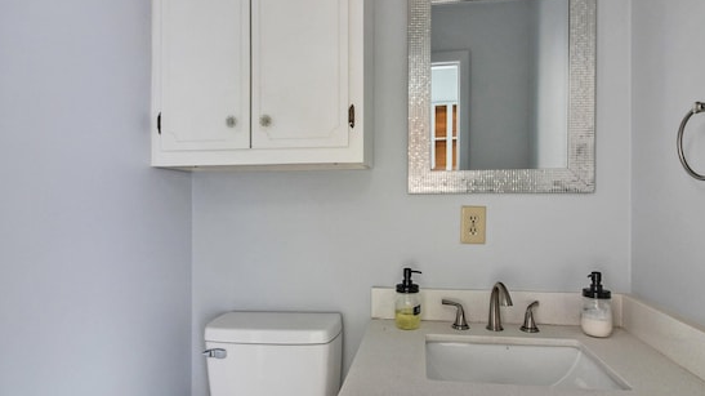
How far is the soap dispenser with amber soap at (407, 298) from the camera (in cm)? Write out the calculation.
Opposite edges: (407, 267), (407, 330)
Real size: about 20.0 cm
Size in pixels = 330 - 267 = 63 px
Focal length: about 350 px
Distance from the camera = focal length * real size / size in pixels = 350 * 20.0 / 63 = 111.1 cm
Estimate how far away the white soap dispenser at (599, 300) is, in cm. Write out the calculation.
Opposite edges: (597, 270), (596, 337)
Real size: about 19.8 cm
Size in pixels = sqrt((597 - 596)^2 + (337 - 270)^2) = 67 px
Distance from the camera = focal length * real size / size in pixels = 350 * 19.8 / 67 = 103.4 cm
